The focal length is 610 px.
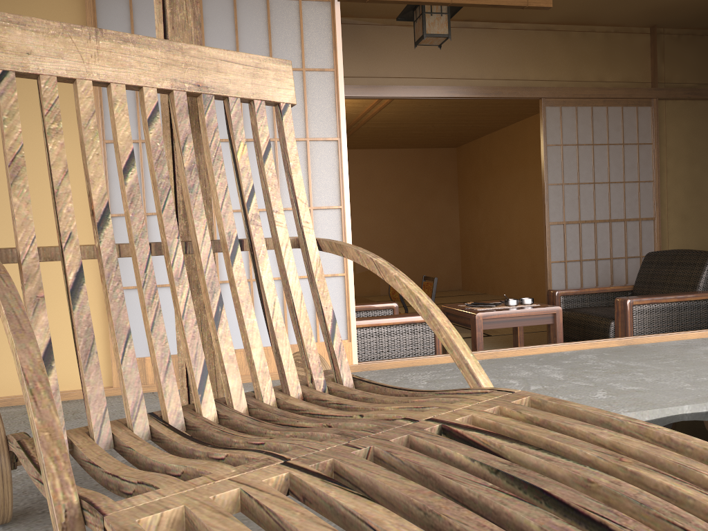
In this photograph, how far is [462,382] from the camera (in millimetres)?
2333

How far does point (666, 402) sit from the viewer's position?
1937mm

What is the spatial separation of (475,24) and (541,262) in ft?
14.3

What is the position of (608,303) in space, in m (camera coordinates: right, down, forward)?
(1.80, 0.18, 4.32)

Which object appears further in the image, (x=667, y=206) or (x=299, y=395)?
(x=667, y=206)

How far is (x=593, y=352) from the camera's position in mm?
2793

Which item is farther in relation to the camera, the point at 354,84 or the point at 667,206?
the point at 667,206

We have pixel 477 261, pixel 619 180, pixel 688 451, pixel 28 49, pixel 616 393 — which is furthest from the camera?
pixel 477 261

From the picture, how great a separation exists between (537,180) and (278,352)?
24.9 feet

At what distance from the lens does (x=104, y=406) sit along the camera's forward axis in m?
0.95

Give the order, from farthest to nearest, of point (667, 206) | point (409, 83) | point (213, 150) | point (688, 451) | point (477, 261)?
point (477, 261) > point (667, 206) > point (409, 83) > point (213, 150) > point (688, 451)

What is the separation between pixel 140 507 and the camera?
578mm

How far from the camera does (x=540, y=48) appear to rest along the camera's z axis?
4630 mm

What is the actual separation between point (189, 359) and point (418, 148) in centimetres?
992

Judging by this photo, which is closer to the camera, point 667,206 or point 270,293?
point 270,293

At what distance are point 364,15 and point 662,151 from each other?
2606mm

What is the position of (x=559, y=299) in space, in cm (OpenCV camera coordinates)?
(142, 15, 423)

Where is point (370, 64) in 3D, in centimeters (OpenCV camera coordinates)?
(11, -151, 434)

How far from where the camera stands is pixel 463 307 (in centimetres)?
374

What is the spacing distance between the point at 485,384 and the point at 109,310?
63 centimetres

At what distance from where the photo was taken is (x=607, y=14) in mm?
4479

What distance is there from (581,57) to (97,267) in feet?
13.0

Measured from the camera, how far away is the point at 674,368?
2385 mm
